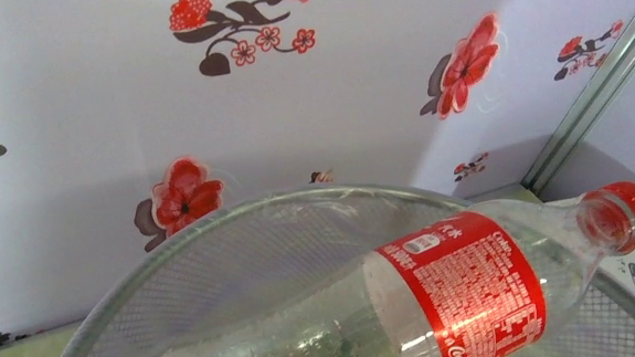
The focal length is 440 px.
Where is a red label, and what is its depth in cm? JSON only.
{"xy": [477, 290], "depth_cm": 15.5}
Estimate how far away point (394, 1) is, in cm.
37.1
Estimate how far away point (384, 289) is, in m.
0.157
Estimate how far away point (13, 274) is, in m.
0.386
